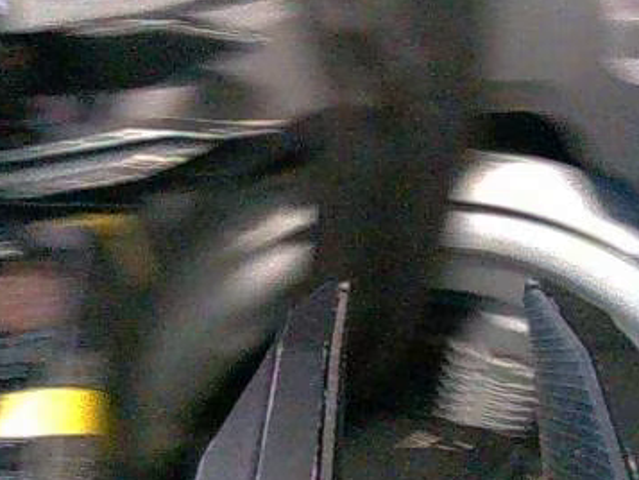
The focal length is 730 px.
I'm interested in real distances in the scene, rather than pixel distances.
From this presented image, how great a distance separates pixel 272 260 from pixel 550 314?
32.8 cm

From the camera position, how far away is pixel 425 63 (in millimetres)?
362

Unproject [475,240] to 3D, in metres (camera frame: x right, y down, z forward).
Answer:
(0.100, 0.000, 0.459)

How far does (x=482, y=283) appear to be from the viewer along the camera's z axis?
475mm

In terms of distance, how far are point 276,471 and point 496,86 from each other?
347 mm

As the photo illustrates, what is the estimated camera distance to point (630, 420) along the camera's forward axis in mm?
75

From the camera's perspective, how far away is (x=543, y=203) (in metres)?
0.448

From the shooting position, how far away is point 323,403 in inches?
3.15

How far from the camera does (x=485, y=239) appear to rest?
1.506 ft

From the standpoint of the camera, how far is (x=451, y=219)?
0.442m

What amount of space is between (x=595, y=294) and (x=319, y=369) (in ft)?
1.315

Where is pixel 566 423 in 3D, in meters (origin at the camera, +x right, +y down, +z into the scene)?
(0.029, 0.022, 0.085)

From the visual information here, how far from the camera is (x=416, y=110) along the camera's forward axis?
14.66 inches

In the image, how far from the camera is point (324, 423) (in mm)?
78

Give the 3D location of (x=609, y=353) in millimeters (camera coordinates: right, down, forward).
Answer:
(34, 13, 83)
